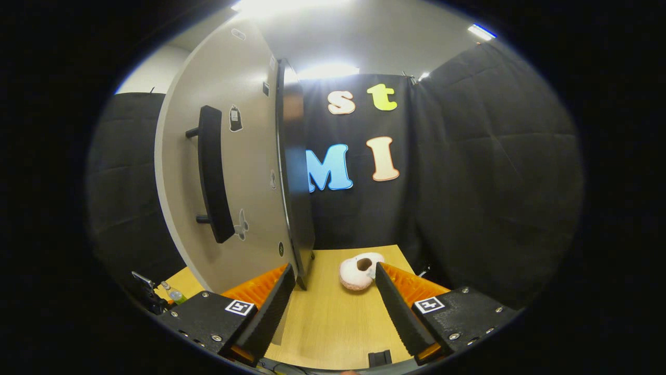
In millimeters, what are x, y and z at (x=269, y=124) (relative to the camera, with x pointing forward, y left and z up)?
(325, 139, 156)

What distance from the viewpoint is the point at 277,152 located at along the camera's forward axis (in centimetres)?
37.5

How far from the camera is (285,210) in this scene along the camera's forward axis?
0.400m

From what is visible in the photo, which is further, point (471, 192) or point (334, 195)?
point (334, 195)

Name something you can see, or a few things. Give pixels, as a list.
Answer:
- bottle [174,295]
- table [333,333]
- pink ring-shaped soft toy [359,270]

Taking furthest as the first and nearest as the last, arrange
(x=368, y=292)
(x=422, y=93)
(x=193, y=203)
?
1. (x=422, y=93)
2. (x=368, y=292)
3. (x=193, y=203)

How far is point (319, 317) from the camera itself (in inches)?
13.22

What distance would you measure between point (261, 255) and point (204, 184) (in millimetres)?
188

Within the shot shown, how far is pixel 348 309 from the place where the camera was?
36.9 centimetres

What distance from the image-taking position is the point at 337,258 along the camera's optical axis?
68.6 centimetres

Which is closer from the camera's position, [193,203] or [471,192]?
[193,203]

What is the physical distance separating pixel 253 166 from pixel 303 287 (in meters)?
0.480

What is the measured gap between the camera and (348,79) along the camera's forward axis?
920 millimetres

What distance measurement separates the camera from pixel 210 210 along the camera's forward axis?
0.113 metres

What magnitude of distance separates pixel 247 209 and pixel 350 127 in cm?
83.3

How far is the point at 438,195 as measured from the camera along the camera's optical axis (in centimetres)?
68.0

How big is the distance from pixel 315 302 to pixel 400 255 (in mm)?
425

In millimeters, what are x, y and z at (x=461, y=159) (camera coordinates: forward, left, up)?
(547, -545, 137)
